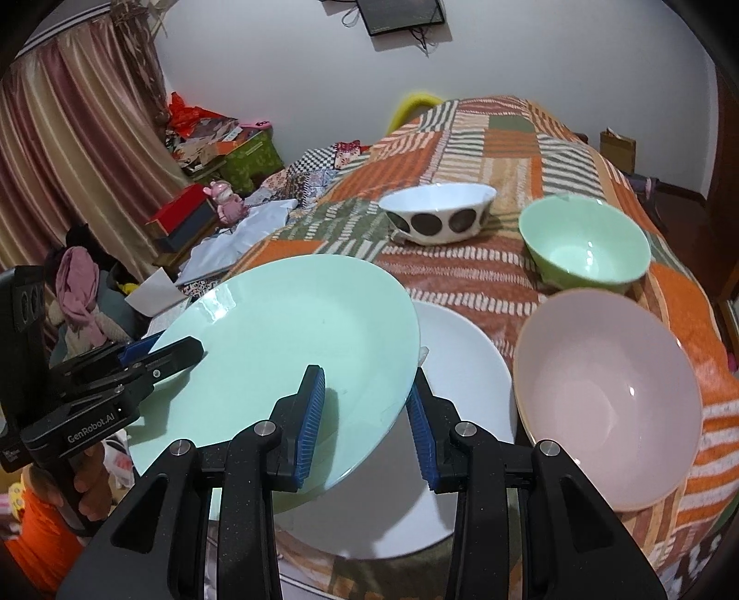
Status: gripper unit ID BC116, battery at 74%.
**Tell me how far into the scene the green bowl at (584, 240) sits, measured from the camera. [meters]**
0.241 m

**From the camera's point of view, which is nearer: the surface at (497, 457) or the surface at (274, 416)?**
The surface at (497, 457)

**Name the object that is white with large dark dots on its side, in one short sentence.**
It is a bowl.

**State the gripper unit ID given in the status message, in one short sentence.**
The gripper unit ID is BC116.

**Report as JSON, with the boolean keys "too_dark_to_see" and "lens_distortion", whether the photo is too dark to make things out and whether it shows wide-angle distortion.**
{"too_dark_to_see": false, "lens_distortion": true}

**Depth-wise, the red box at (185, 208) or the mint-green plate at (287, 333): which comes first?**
The mint-green plate

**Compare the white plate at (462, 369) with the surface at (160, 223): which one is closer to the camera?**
The white plate at (462, 369)

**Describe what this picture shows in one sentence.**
A black gripper is at a patchwork-patterned cloth holding several dishes, in a room with a curtain and piled belongings in the background.

